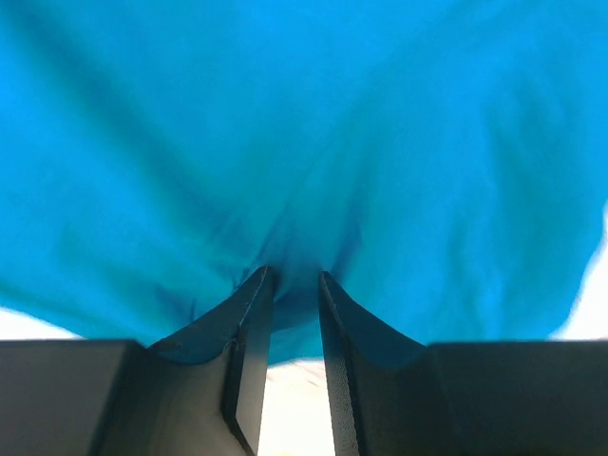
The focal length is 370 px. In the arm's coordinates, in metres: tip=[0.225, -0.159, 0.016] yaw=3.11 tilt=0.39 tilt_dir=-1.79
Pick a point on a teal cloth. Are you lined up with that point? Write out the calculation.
Teal cloth: at (410, 149)
Where the gripper would land: (292, 273)
Gap right in the picture ≈ 0.041 m
Gap up in the picture ≈ 0.050 m
Picture right, in the arm's axes = (cos(yaw), sin(yaw)) = (cos(3.11), sin(3.11)) = (-1.000, 0.032)
Picture up, in the arm's axes = (-sin(yaw), cos(yaw)) = (-0.032, -1.000)
Move = gap right × picture right + gap up × picture up = 0.041 × (-1.000, 0.032) + 0.050 × (-0.032, -1.000) = (-0.043, -0.049) m
New position = tip + move = (0.225, -0.159) + (-0.043, -0.049) = (0.182, -0.208) m
Length of the move = √((-0.043)² + (-0.049)²) = 0.065 m
Lined up (within 0.02 m)? 0.065 ≥ 0.02, so no
